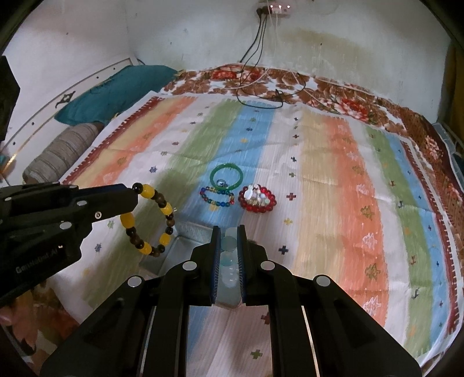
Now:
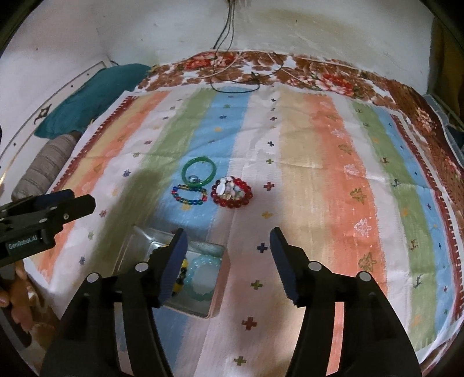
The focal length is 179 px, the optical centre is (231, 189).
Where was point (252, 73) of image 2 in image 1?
[276, 90]
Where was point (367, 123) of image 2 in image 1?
[379, 148]
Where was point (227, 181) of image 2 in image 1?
[254, 188]
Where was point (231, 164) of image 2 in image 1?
[257, 173]
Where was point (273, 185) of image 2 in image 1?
[294, 196]
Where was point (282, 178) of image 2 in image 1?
[303, 191]
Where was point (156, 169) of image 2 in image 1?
[184, 170]
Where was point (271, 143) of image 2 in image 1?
[294, 159]
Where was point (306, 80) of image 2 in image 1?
[326, 102]
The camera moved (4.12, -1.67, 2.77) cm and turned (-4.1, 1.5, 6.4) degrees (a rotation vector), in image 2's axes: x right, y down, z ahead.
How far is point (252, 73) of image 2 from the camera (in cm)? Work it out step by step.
Match in image 1: (276, 90)
Lens distortion: too large to triangulate
Depth by eye ≈ 64.8 cm
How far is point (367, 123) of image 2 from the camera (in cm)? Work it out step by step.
Match in image 1: (379, 148)
Lens distortion: too large to triangulate
Depth by eye ≈ 43.5 cm
